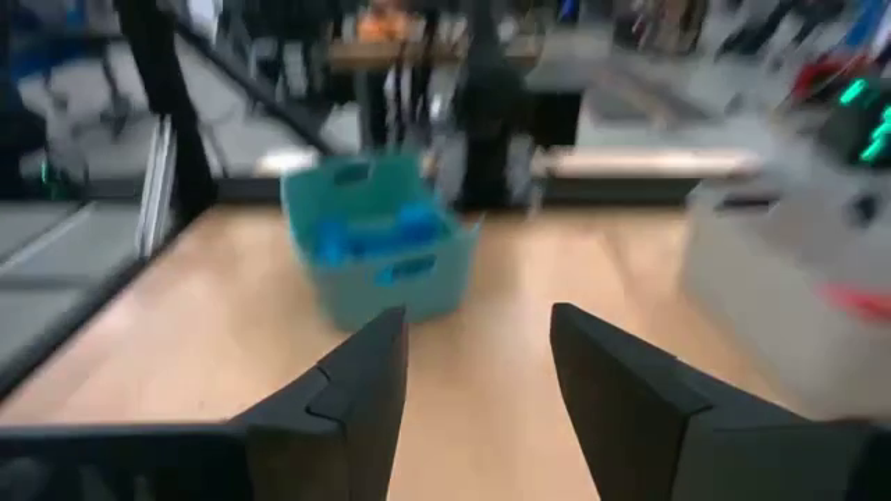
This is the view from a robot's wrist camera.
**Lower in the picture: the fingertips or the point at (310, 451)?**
The point at (310, 451).

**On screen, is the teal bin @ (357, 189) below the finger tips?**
No.

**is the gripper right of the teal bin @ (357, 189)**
Yes.

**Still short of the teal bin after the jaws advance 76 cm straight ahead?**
No.

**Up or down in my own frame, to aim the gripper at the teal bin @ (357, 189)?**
Down.

